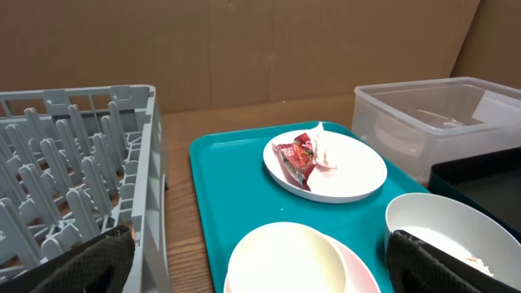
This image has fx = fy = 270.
Question: Which way is the round plate seen at column 353, row 181 from the fingertips, left or right, and how far? Give it in inches. Roughly is fine.
Answer: 5 to the right

Question: At what distance from the camera does the round plate seen at column 353, row 181 appear? Give it in inches. Roughly is fine. Leave out the unit.
Answer: 15

